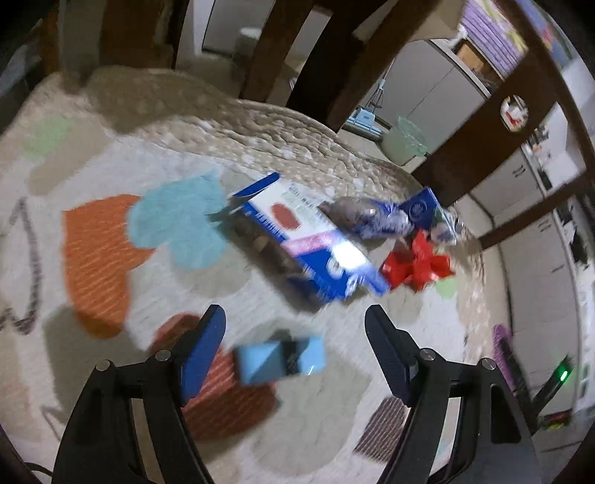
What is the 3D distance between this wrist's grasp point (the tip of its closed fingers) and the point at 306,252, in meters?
0.040

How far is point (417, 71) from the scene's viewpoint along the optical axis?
0.908 meters

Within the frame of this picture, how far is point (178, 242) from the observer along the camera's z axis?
0.154m

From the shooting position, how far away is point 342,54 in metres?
0.169

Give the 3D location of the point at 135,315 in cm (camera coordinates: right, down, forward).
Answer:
(-10.8, 4.5, 12.2)

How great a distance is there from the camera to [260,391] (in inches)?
5.29

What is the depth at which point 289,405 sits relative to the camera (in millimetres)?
137

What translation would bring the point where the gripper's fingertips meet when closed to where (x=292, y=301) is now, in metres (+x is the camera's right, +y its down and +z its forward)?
(-0.002, 0.006, 0.042)

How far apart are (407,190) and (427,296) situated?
0.148 meters

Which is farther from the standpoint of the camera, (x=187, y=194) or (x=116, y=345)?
(x=187, y=194)

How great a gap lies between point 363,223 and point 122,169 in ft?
0.775

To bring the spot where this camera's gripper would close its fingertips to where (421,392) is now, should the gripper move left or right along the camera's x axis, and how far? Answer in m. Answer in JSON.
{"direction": "right", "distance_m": 0.039}

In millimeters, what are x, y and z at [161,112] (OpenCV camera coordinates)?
(-150, -151, 190)

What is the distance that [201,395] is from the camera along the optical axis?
0.118m

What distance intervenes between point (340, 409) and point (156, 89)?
1.203 ft

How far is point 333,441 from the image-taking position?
0.134 m

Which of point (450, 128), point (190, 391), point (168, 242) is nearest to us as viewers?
point (190, 391)

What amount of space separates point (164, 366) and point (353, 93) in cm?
26.6

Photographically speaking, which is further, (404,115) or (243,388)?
(404,115)

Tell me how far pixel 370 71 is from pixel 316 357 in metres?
0.257

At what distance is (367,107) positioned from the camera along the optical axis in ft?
3.391

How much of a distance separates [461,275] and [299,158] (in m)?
0.302

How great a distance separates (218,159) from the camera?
0.204 meters

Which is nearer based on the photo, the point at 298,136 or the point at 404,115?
the point at 298,136

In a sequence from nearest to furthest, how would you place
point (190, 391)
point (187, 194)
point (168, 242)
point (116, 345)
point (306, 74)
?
1. point (190, 391)
2. point (116, 345)
3. point (168, 242)
4. point (187, 194)
5. point (306, 74)

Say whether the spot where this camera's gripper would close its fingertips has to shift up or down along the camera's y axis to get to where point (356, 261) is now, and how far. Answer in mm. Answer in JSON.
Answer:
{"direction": "up", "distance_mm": 25}

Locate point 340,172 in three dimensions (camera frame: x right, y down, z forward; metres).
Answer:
(0.052, -0.088, 0.255)
